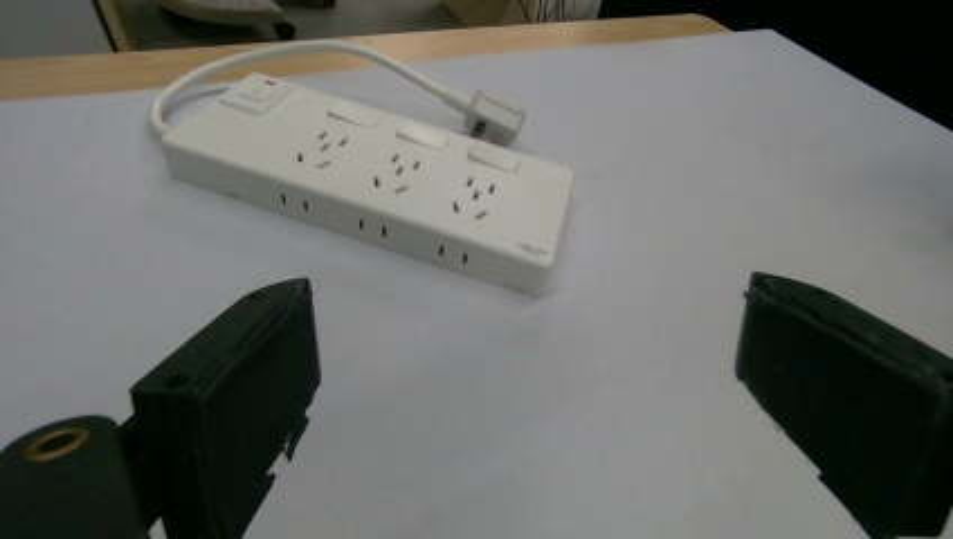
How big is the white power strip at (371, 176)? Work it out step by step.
Actual span ≈ 21.2 cm
Edge pixels: (187, 119), (559, 234)
Span in pixels = √((559 - 187)² + (234 - 119)²) = 389 px
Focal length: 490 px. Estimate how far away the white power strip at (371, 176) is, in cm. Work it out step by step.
Depth = focal length · actual span / span in pixels = 490 · 21.2 / 389 = 26.7 cm
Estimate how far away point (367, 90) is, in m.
0.36
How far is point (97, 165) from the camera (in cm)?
26.7
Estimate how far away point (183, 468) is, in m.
0.06
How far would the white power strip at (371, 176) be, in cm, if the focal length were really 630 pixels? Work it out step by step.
Depth = focal length · actual span / span in pixels = 630 · 21.2 / 389 = 34.3 cm
